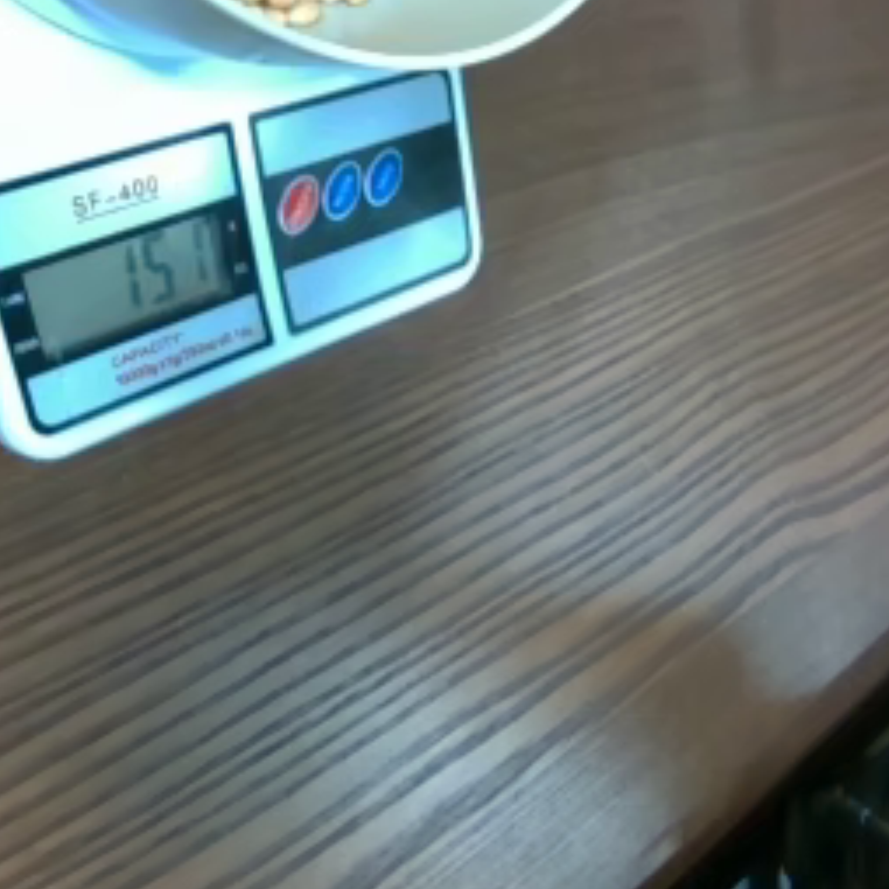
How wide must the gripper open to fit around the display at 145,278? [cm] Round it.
2 cm

